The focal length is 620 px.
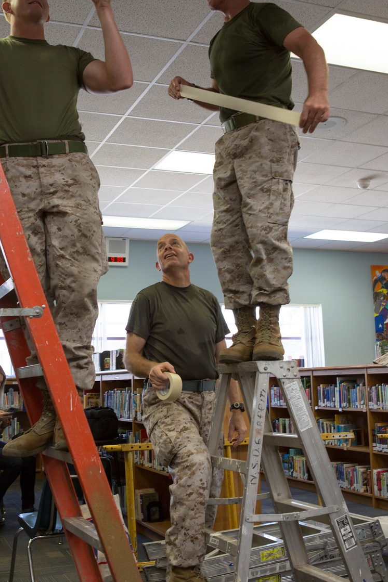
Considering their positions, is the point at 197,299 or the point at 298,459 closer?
the point at 197,299

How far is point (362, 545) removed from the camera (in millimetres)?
3231

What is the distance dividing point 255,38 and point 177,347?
1.48 metres

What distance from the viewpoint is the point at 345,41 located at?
417 centimetres

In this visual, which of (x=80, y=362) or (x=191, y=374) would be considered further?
(x=191, y=374)

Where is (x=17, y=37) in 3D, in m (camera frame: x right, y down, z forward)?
(-0.56, -0.80, 1.91)

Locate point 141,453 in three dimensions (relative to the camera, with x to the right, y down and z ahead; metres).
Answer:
(-0.39, 1.22, 4.66)

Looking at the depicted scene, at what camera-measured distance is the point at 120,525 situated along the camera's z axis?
1.36m

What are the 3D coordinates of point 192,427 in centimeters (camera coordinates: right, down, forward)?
(-1, 56, 254)

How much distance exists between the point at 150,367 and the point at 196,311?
0.45 meters

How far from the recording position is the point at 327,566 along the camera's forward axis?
305 centimetres

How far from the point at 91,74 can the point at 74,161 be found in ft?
1.00

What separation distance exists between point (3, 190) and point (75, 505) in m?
0.89

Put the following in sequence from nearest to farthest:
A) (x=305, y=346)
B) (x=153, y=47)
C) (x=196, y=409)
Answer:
(x=196, y=409), (x=153, y=47), (x=305, y=346)

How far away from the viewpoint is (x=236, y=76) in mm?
1992

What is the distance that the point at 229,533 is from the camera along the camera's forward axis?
273cm

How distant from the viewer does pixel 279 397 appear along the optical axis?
7.28 metres

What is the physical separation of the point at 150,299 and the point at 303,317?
298 inches

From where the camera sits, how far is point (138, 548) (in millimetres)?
3853

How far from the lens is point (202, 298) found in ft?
10.3

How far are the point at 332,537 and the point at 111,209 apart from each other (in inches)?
223

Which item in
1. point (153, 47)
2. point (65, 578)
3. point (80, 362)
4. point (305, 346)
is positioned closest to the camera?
point (80, 362)

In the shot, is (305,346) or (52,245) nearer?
(52,245)
